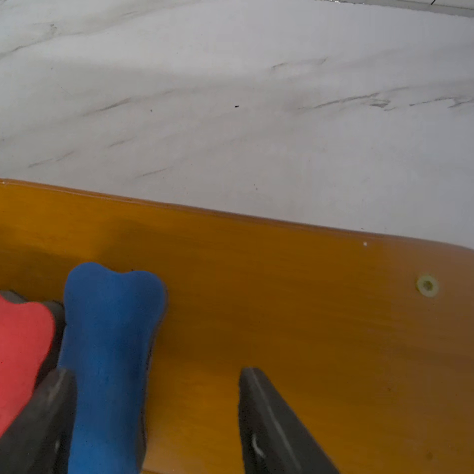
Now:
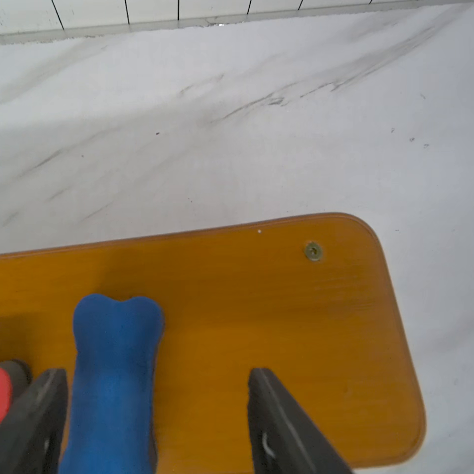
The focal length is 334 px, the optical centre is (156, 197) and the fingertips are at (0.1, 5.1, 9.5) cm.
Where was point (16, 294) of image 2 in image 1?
[72, 234]
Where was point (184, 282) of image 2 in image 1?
[259, 275]
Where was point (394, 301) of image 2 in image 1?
out of view
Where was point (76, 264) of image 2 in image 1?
[140, 221]
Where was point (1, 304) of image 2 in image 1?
[55, 240]
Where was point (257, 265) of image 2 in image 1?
[352, 282]
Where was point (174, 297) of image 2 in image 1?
[242, 287]
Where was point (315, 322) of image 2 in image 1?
[410, 368]
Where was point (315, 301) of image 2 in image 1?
[416, 343]
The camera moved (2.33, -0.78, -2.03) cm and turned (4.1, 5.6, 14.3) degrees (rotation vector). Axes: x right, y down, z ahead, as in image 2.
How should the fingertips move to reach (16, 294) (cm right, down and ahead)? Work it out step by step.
In image 1: (72, 234)
Lens distortion: small
With the camera's turn undone = (72, 234) rotated by (-4.1, -5.6, -14.3) degrees = (51, 284)
Shift in x = 51 - 16 = 35 px
Pixels from centre = 51 - 156 = -105 px
Depth = (focal length · move right - pixels from centre · move ahead) / shift = (334 · 2.33 - (-105) · (-2.03)) / 35 = (778.22 - 213.15) / 35 = 565.07 / 35 = 16.1 cm
Right of the camera ≈ -6.7 cm
Down from the camera ≈ 4.3 cm
Offset = (right, down, depth) - fingertips = (-6.7, 4.3, 16.1) - (0.1, 5.1, 9.5) = (-6.8, -0.8, 6.6) cm
Between the fingers? no
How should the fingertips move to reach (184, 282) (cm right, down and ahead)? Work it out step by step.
In image 1: (259, 275)
Lens distortion: small
With the camera's turn undone = (259, 275) rotated by (-4.1, -5.6, -14.3) degrees = (245, 274)
Shift in x = 245 - 184 = 61 px
Pixels from centre = 245 - 156 = 89 px
Depth = (focal length · move right - pixels from centre · move ahead) / shift = (334 · 2.33 - 89 · (-2.03)) / 61 = (778.22 - (-180.67)) / 61 = 958.89 / 61 = 15.7 cm
Right of the camera ≈ 1.3 cm
Down from the camera ≈ 3.7 cm
Offset = (right, down, depth) - fingertips = (1.3, 3.7, 15.7) - (0.1, 5.1, 9.5) = (1.2, -1.4, 6.2) cm
Between the fingers? no
